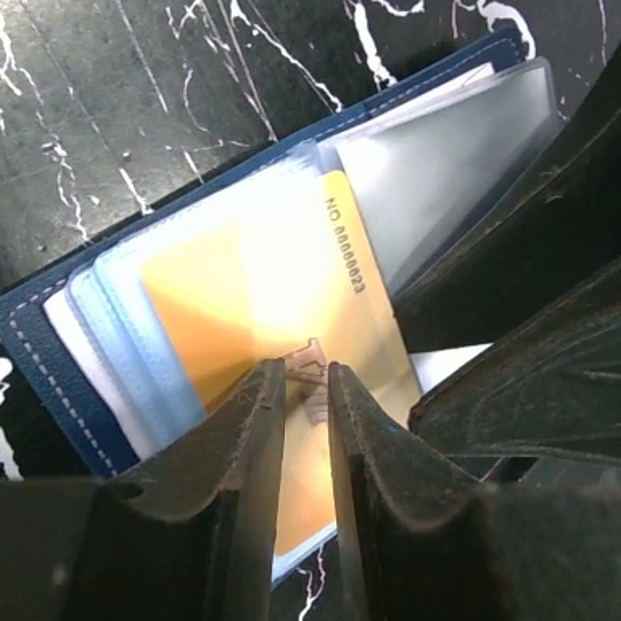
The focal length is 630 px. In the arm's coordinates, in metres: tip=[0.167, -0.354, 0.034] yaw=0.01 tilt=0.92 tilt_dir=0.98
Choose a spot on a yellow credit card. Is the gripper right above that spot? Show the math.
Yellow credit card: at (275, 282)
Going straight down, the gripper lands at: (290, 371)
Error right in the image ~ -0.004 m
Error up in the image ~ 0.022 m
Image right, in the arm's axes = (cos(yaw), sin(yaw)) = (cos(0.01), sin(0.01)) = (1.000, 0.010)
Image up, in the arm's axes = (-sin(yaw), cos(yaw)) = (-0.010, 1.000)
Move = error right * image right + error up * image up = -0.004 * (1.000, 0.010) + 0.022 * (-0.010, 1.000) = (-0.004, 0.022) m
Target = tip + move = (0.167, -0.354) + (-0.004, 0.022) = (0.163, -0.332) m
Distance to move = sqrt((-0.004)**2 + 0.022**2) = 0.022 m
Lined up (within 0.02 m)? 0.022 >= 0.02, so no
